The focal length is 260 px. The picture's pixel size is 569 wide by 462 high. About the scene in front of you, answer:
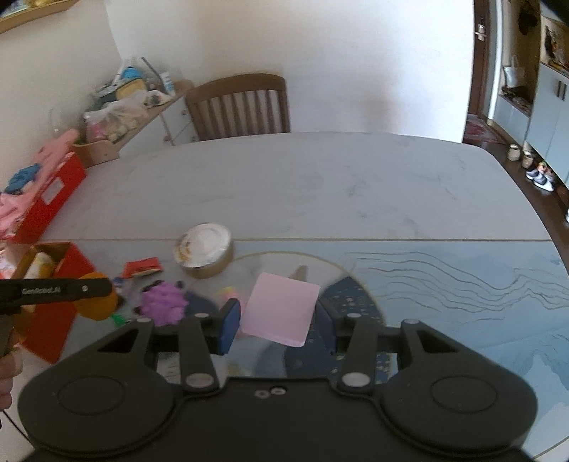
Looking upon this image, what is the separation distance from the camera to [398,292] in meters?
0.262

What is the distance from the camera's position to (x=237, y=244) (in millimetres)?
345

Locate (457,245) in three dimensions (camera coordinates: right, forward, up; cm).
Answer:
(22.7, 28.4, -0.4)

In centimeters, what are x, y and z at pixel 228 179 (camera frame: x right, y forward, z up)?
(-8.9, 45.0, 11.1)

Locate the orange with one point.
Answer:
(97, 302)

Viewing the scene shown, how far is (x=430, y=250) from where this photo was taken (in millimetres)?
288

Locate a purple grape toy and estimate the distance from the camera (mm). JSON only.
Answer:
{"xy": [165, 306], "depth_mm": 251}

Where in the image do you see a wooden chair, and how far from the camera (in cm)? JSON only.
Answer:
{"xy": [238, 107], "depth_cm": 106.3}

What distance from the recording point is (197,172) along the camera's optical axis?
19.24 inches

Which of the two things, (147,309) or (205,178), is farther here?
(205,178)

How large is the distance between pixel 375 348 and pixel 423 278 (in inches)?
9.30

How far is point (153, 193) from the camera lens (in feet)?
1.538

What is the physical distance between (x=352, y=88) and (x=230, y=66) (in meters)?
0.538

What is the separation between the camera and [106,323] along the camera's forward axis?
0.944 ft

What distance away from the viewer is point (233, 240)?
35.1cm

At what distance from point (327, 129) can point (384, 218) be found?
956 millimetres

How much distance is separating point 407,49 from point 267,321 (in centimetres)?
118.6

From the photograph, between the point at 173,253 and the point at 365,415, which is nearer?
the point at 365,415

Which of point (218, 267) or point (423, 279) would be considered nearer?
point (423, 279)

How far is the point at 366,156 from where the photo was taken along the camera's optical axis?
43.7cm
